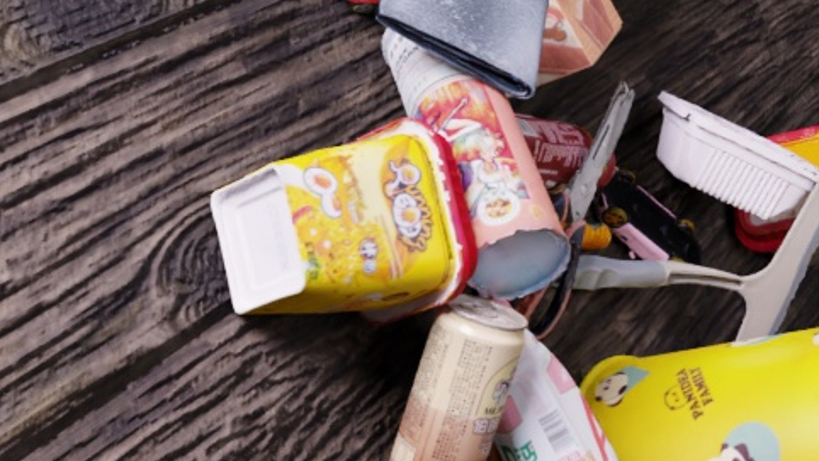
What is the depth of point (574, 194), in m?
1.139
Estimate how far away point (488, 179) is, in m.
0.997
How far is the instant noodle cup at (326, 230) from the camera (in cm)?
93.3
